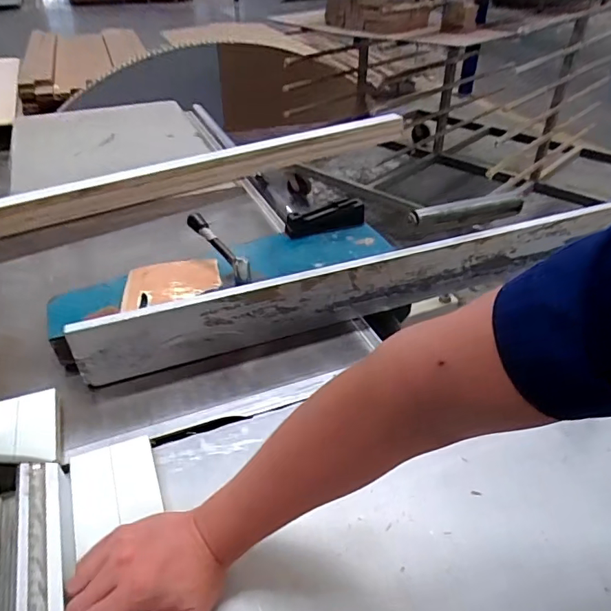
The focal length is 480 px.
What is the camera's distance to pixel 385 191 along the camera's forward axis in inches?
108.83

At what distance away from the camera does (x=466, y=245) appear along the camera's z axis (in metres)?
0.727

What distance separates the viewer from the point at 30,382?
0.631 meters

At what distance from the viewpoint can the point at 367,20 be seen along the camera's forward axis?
211.5 cm

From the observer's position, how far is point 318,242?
804 mm

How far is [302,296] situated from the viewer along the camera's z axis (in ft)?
2.176

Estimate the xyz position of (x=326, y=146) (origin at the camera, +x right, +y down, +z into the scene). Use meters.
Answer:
(0.054, -0.402, 1.266)

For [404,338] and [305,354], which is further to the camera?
[305,354]

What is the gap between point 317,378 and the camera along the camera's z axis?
24.55 inches

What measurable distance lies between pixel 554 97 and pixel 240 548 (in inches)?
93.66

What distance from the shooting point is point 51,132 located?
142.3 cm

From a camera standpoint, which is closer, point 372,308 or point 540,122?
point 372,308

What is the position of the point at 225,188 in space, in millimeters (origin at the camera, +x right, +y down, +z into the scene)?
(-186, -268, 1142)

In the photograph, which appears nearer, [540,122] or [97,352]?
[97,352]

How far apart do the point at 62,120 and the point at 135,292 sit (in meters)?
1.030

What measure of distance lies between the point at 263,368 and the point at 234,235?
1.398 feet

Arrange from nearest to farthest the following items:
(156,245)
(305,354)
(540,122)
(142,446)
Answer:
1. (142,446)
2. (305,354)
3. (156,245)
4. (540,122)

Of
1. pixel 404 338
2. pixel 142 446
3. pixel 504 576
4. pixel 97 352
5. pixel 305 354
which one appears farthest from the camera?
pixel 305 354

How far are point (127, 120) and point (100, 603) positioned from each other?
1408mm

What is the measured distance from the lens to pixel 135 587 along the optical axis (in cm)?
34.3

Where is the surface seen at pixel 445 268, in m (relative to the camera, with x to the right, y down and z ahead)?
(0.213, -0.055, 0.739)

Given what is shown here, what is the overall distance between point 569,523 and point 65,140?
150.6 cm

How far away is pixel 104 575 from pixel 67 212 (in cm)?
80.5
